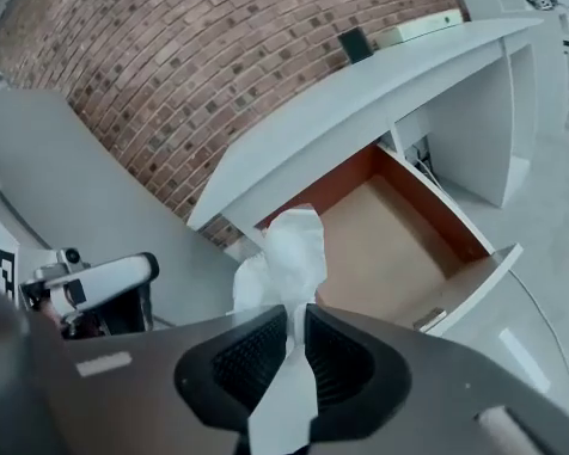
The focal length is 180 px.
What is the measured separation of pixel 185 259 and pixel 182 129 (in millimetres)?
529

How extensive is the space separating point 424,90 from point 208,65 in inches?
28.63

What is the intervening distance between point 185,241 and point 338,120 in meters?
0.75

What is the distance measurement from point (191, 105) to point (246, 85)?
233mm

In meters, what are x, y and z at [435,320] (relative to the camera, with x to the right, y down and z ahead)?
(0.174, 0.112, 0.157)

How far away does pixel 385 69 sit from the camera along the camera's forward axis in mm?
228

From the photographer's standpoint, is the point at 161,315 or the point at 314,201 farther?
the point at 161,315

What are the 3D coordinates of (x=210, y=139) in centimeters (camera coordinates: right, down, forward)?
(-31.2, -36.7, 67.7)

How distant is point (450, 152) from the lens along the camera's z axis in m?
0.63

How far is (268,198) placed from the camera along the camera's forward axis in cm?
28.8

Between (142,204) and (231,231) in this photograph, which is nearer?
(142,204)

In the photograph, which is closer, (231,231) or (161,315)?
(161,315)

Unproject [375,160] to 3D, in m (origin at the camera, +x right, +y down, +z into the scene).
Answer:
(0.198, -0.145, 0.345)

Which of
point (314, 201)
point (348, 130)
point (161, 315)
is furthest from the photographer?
point (161, 315)

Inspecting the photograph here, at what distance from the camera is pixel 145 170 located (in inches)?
26.66

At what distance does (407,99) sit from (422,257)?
0.30 metres

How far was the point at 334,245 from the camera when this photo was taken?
39.5 cm

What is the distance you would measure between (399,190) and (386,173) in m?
0.05

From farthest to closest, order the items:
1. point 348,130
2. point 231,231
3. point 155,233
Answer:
point 231,231, point 155,233, point 348,130

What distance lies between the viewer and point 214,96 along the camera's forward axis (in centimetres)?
58.4

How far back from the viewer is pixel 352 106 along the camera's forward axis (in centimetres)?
17.6

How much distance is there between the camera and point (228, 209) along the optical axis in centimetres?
28.4

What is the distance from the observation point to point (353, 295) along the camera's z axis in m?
0.34
